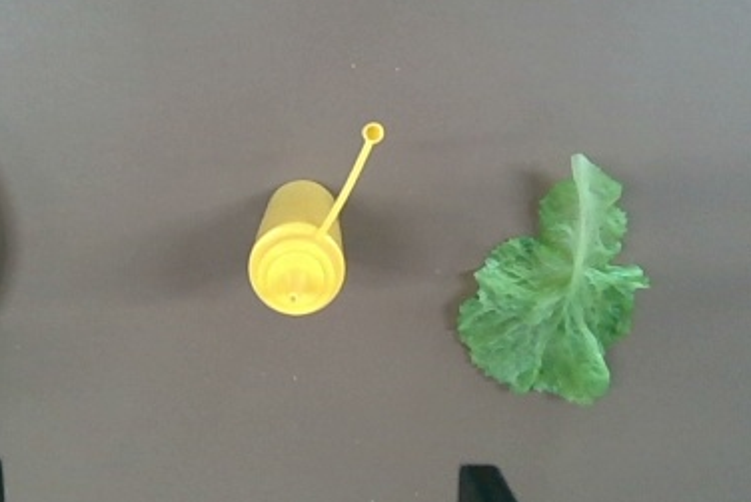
**Question:** To grab the yellow squeeze bottle at (x=294, y=261) from the side while staying clear of the leaf, approach from its left or right side, camera's view?
**Answer:** Left.

**Question:** To find the yellow squeeze bottle at (x=294, y=261) in the image after spotting the leaf, should I look right or left?
**Answer:** Left.

